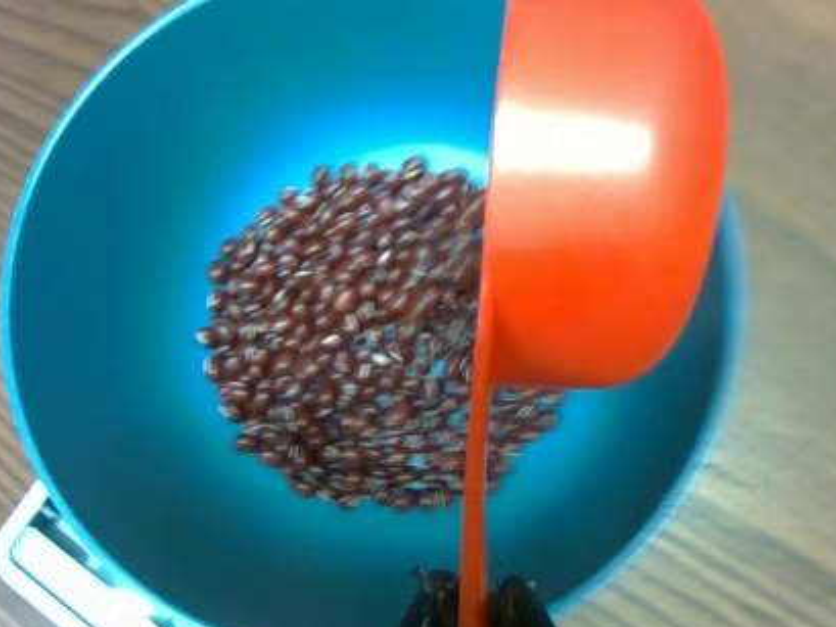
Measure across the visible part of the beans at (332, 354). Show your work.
True size ≈ 10.6 cm
Edge pixels: (322, 497), (347, 163)
Apparent size = √((347 - 322)² + (497 - 163)²) = 335 px
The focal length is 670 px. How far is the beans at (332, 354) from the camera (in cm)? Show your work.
Depth = focal length × true size / apparent size = 670 × 10.6 / 335 = 21.2 cm
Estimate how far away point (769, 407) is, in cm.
24.9
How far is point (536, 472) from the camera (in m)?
0.199
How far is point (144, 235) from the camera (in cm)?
18.4
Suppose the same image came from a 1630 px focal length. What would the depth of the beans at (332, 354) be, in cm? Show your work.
Depth = focal length × true size / apparent size = 1630 × 10.6 / 335 = 51.6 cm
